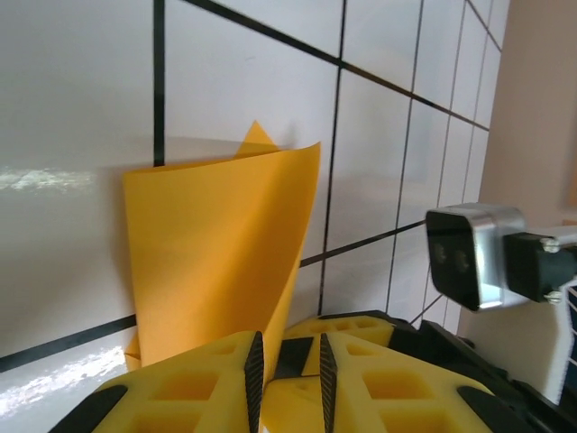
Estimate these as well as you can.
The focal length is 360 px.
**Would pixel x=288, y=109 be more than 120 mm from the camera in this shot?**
Yes

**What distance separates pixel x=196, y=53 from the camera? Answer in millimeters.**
About 114 mm

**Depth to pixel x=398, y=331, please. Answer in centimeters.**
About 17.3 cm

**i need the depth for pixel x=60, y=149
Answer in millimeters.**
About 88 mm

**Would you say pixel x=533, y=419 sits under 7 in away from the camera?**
Yes

